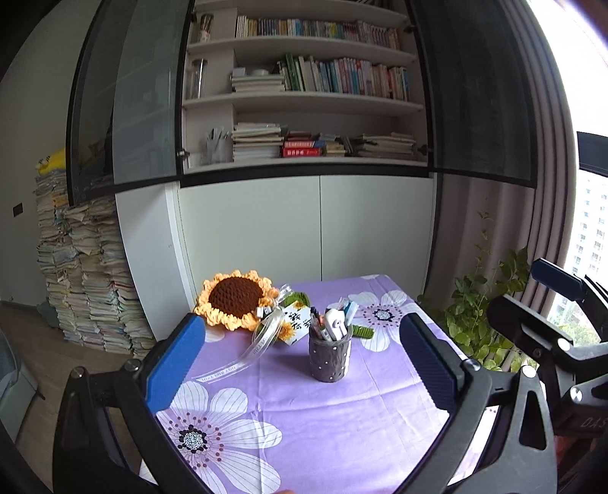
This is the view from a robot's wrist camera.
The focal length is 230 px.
the surface at (425,295)-the surface at (201,147) closer to camera: The surface at (201,147).
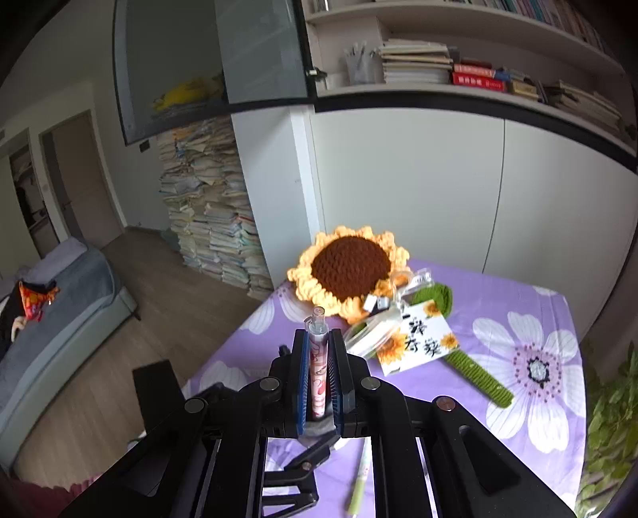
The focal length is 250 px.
the surface at (353,240)-the surface at (501,368) closer to camera: The surface at (501,368).
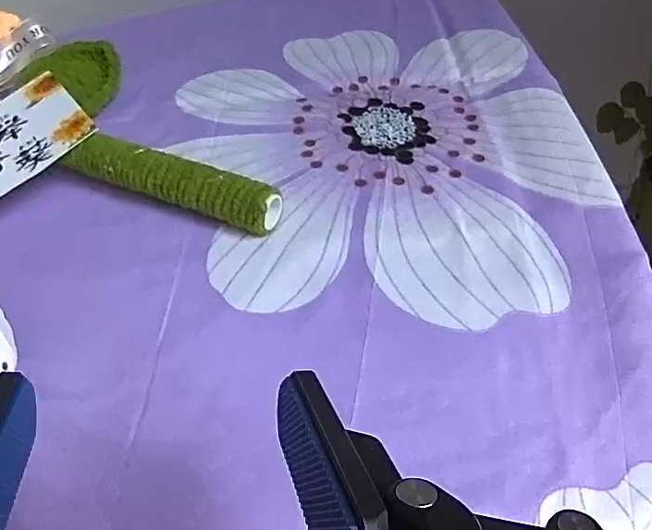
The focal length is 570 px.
the surface at (421,240)-the surface at (55,442) closer to camera: The surface at (55,442).
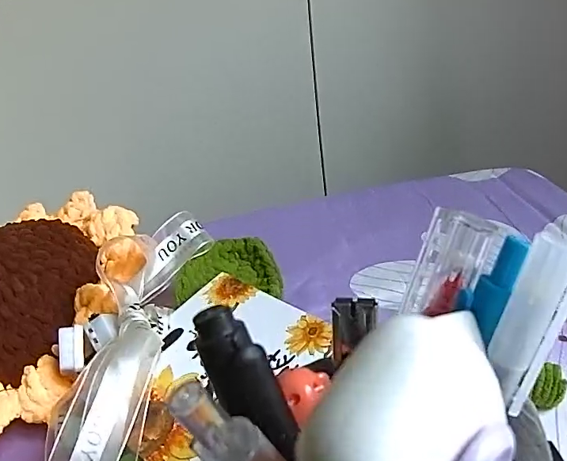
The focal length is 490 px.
the surface at (280,253)-the surface at (217,193) closer to camera: The surface at (280,253).
